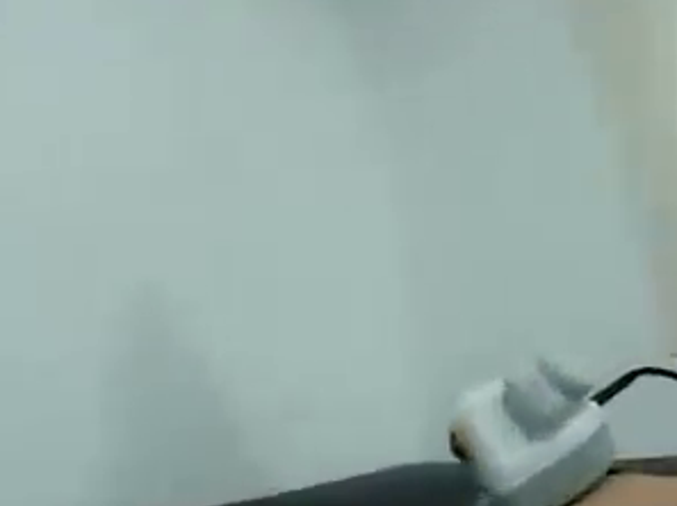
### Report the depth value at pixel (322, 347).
around 787 mm

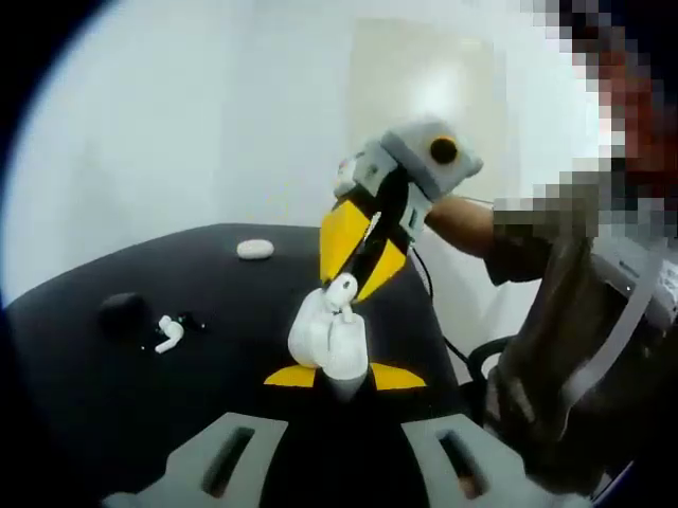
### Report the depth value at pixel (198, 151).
around 599 mm

